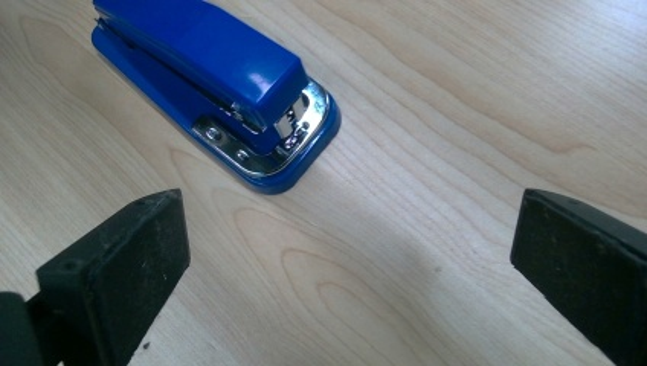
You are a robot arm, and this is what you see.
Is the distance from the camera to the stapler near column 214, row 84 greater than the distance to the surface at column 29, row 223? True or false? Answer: False.
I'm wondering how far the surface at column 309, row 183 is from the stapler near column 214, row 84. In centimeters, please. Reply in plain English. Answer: Straight-line distance, the stapler near column 214, row 84 to the surface at column 309, row 183: 6.5 cm.
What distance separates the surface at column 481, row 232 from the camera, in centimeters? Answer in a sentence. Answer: The z-distance from the camera to the surface at column 481, row 232 is 14.7 cm.
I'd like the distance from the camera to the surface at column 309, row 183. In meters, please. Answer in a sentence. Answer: The estimated depth of the surface at column 309, row 183 from the camera is 0.156 m.
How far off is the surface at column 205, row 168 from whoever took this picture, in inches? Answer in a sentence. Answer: Looking through the camera, the surface at column 205, row 168 is about 6.3 in away.
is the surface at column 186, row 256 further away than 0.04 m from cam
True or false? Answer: True.
